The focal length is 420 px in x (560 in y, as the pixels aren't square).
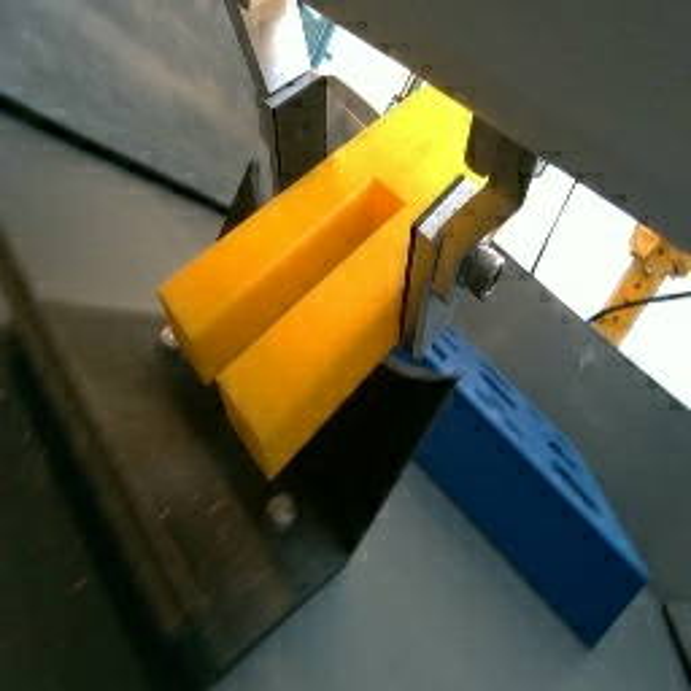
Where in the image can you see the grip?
(314,271)

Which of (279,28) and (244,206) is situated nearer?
(279,28)

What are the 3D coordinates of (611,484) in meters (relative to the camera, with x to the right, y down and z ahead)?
(0.316, 0.120, 0.481)

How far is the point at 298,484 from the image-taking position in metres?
0.173

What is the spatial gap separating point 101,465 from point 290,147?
94 millimetres

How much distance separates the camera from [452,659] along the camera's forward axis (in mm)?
174

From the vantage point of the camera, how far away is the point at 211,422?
16.8 centimetres

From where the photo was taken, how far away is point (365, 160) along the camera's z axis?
0.467ft

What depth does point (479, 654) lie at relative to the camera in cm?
18.8

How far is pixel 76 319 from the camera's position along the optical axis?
6.22 inches

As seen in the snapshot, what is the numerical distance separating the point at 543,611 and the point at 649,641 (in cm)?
16.6

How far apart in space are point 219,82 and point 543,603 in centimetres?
44.0

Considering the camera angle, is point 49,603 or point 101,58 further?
point 101,58

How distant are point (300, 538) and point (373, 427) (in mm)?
41

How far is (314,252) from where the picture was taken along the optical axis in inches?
5.13

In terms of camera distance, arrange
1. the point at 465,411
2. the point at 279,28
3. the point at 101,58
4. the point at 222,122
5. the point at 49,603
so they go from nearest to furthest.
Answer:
1. the point at 49,603
2. the point at 279,28
3. the point at 465,411
4. the point at 101,58
5. the point at 222,122

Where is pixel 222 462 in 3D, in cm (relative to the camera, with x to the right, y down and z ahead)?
(-4.3, 3.3, 15.6)

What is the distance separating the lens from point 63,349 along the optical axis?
0.143 m
